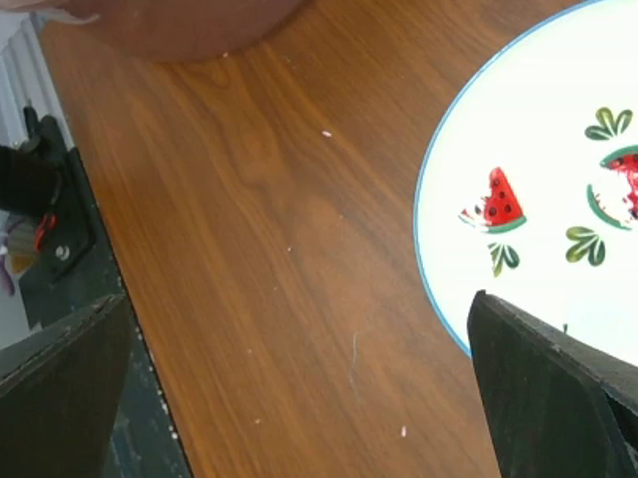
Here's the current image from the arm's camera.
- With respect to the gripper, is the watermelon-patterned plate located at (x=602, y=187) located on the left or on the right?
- right
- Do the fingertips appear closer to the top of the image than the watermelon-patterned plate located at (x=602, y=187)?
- no
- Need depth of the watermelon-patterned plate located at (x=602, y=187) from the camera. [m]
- ~0.291 metres
